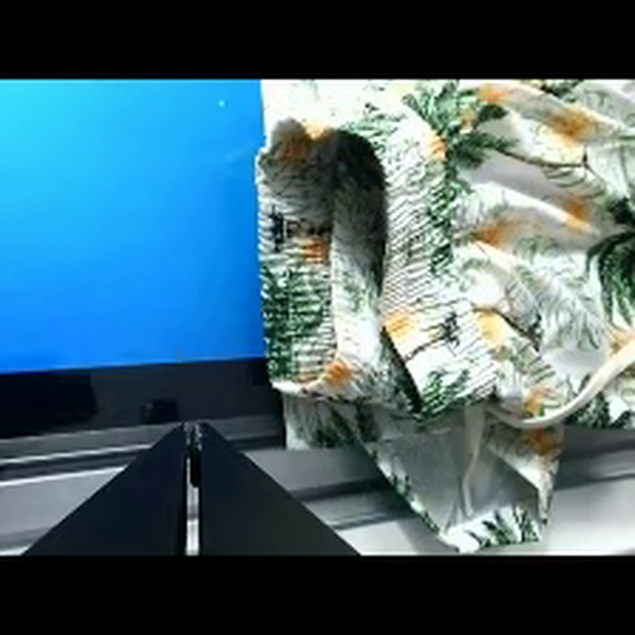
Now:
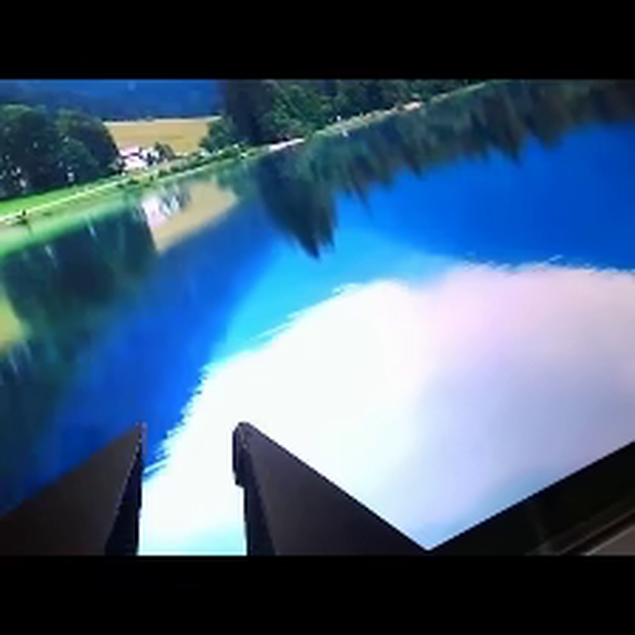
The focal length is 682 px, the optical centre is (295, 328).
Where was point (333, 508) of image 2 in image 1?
on the gripper
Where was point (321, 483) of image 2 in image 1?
on the gripper
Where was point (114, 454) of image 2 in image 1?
on the gripper
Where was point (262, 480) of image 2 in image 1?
on the gripper
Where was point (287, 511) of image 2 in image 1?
on the gripper
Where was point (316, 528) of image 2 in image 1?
on the gripper
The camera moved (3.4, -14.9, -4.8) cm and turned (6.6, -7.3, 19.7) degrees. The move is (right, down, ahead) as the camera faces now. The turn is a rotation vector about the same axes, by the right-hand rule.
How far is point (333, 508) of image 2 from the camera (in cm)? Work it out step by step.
In image 1: it moves with the camera, so can't triangulate
Depth by eye ≈ 11.5 cm
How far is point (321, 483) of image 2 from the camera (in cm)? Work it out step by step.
In image 1: it moves with the camera, so can't triangulate
Depth by eye ≈ 12.6 cm
